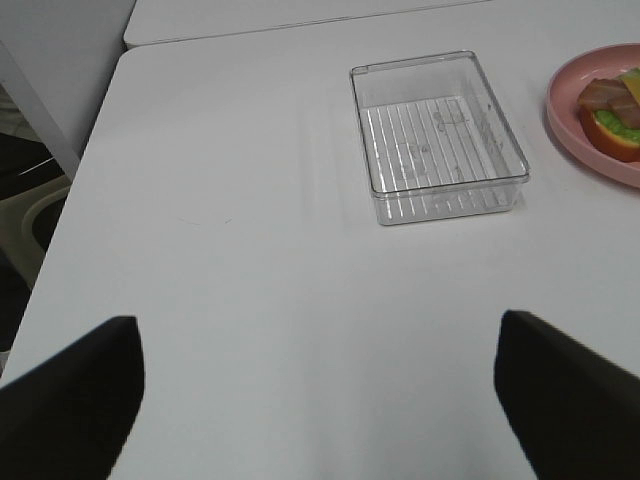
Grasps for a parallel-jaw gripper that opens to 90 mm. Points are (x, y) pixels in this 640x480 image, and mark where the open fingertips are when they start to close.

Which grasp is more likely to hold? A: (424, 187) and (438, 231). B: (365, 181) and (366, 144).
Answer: A

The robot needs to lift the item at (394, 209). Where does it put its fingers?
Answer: [[350, 153], [377, 150]]

